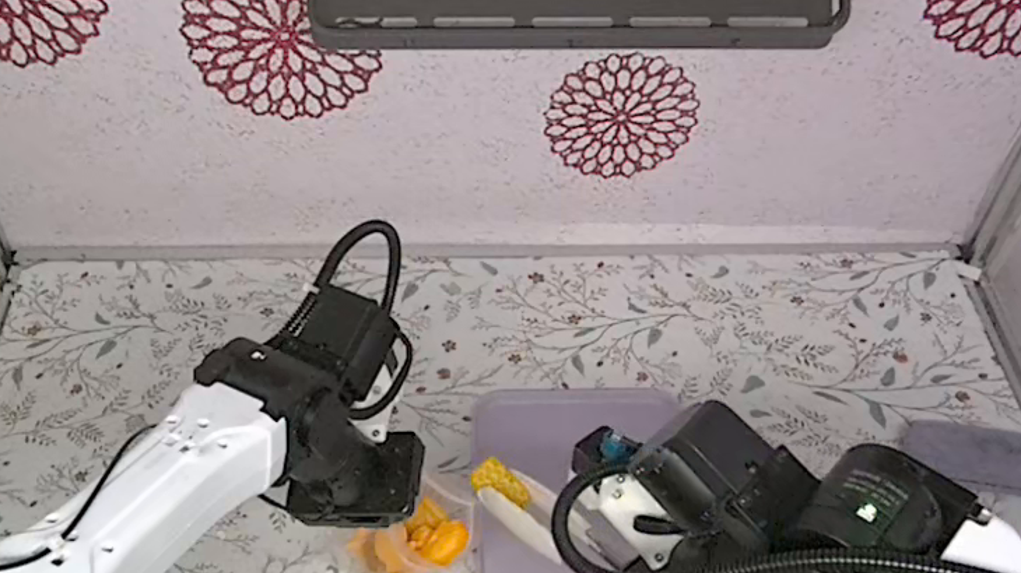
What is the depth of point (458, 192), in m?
1.226
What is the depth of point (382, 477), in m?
0.769
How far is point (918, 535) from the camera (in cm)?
49.6
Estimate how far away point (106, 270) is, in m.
1.229
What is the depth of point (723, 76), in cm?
110.7
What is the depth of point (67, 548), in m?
0.497
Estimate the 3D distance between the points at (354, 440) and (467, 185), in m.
0.564
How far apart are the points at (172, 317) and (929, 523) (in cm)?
87.8
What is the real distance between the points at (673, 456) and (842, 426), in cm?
59.6
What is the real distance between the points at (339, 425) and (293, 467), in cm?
4.6
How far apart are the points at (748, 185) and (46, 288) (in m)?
0.830
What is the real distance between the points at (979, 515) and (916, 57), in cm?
74.9
